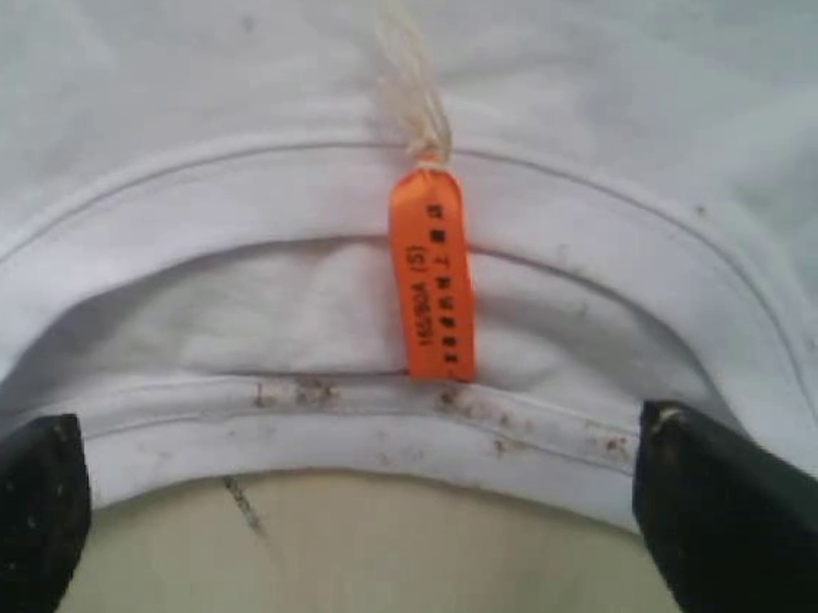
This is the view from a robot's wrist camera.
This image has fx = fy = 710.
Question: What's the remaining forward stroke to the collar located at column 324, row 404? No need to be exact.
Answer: The collar located at column 324, row 404 is 0.04 m ahead.

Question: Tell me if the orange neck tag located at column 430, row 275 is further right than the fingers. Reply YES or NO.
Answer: YES

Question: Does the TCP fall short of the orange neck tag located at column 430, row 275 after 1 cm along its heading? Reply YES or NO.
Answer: YES

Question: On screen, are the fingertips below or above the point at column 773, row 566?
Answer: In the image, the fingertips are above the point at column 773, row 566.

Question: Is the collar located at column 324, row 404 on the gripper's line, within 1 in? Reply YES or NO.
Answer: YES

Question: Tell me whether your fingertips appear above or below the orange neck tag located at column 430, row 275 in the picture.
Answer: In the picture, the fingertips are below the orange neck tag located at column 430, row 275.

